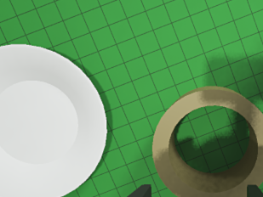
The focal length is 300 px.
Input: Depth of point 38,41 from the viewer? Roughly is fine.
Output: 0.32 meters
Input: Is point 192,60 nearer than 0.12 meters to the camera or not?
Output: no
